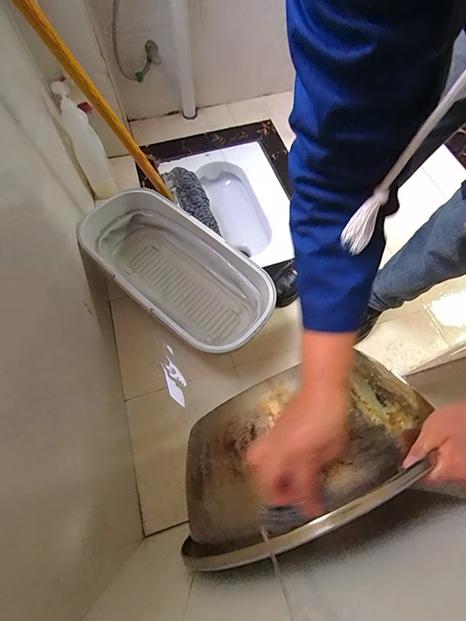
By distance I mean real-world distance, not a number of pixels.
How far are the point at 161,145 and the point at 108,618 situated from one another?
127.9 cm

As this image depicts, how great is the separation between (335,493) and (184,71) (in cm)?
131.2

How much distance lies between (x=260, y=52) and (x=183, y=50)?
388 millimetres

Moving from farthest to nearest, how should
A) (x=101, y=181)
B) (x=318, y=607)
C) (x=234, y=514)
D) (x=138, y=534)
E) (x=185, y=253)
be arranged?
(x=101, y=181), (x=185, y=253), (x=138, y=534), (x=234, y=514), (x=318, y=607)

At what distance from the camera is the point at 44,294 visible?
723 millimetres

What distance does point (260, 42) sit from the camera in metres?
1.126

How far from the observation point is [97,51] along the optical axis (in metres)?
0.788

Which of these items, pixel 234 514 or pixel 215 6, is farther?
pixel 215 6

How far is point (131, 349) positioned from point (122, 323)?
0.079m

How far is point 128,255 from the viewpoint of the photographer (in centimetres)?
87.8

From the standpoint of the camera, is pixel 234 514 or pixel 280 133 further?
pixel 280 133

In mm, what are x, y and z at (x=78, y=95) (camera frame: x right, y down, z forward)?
(-427, -591, 788)

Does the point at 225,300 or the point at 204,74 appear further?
the point at 204,74

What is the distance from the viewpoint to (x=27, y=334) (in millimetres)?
730

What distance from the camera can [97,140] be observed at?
917mm

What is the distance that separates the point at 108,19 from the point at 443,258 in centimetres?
110.2

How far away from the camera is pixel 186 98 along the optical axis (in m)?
1.124

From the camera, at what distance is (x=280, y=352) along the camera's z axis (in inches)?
31.47

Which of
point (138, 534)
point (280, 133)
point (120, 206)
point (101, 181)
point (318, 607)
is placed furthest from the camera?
point (280, 133)

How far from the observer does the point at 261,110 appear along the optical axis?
1178 mm

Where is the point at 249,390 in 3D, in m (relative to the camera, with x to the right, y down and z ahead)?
(0.023, 0.109, 0.390)

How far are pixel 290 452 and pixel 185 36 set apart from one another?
1.225 m

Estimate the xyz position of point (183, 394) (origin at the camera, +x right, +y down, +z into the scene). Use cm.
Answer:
(-13.1, 22.2, 75.3)
